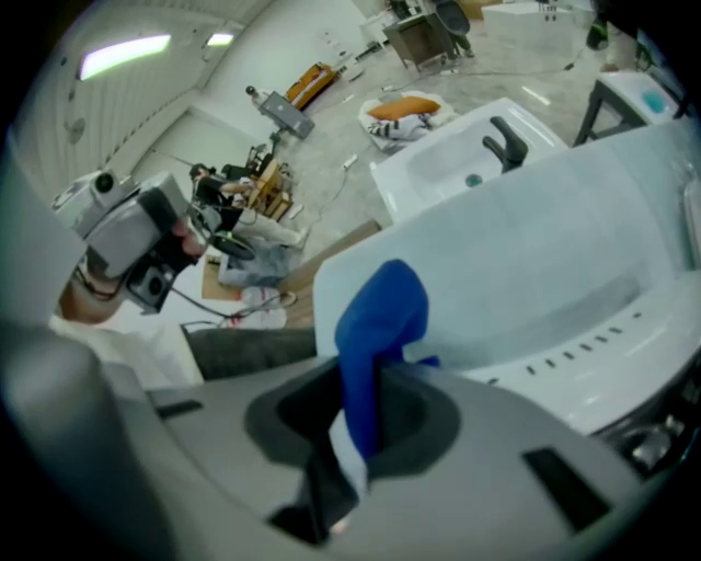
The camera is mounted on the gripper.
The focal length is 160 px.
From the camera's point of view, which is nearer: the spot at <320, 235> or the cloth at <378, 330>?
cloth at <378, 330>
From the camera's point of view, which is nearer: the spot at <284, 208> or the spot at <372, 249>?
spot at <372, 249>
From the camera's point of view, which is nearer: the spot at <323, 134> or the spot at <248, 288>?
spot at <248, 288>
